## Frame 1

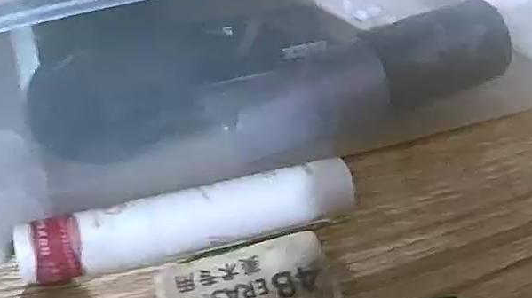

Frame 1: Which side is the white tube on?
left
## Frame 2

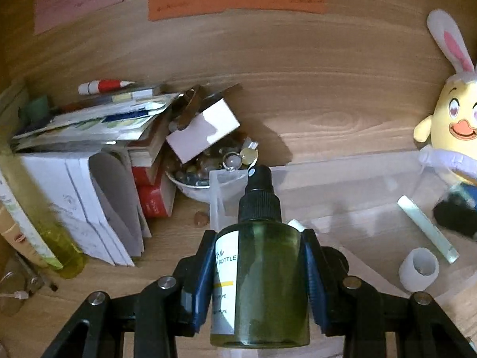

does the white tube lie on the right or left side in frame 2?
right
